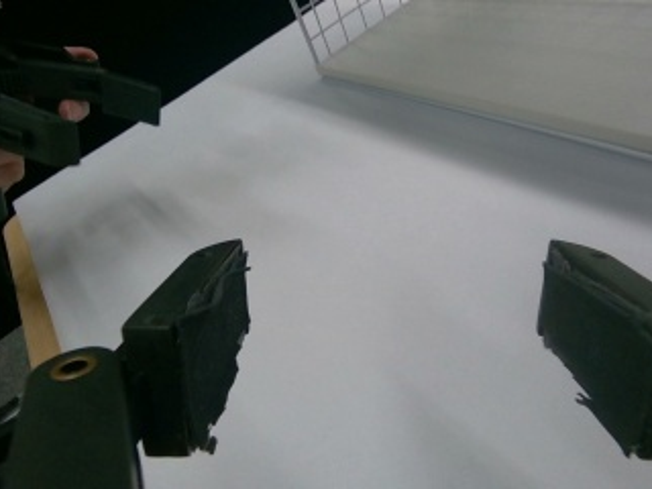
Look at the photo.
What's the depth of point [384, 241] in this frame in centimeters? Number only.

25.3

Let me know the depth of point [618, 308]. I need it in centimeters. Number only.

7.0

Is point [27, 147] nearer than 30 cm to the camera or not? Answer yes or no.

Yes.

